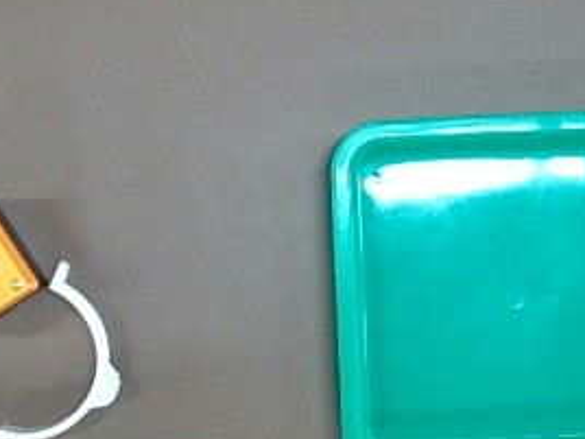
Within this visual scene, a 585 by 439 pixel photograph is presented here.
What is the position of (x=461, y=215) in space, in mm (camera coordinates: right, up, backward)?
(125, 2, -639)

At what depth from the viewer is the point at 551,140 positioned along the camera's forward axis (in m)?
0.633

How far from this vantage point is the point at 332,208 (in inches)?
24.11

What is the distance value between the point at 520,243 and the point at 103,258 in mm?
311

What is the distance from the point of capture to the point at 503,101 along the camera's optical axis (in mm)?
644

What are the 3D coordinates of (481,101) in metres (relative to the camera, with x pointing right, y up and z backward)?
(0.139, 0.086, -0.644)

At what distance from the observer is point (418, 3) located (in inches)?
25.34

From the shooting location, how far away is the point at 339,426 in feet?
2.067

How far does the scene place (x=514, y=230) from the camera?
2.102ft

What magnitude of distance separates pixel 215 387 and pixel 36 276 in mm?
157

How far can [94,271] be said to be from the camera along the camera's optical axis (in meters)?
0.624

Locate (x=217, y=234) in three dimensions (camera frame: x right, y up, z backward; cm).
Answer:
(-5.7, -1.2, -63.0)

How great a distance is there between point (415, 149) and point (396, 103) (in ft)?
0.127

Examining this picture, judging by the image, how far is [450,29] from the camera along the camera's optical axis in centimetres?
64.4

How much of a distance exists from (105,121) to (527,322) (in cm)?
34.8

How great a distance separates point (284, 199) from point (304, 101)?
7.4 centimetres

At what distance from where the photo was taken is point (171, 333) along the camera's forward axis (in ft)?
2.052

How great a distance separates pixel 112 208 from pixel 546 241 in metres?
0.325
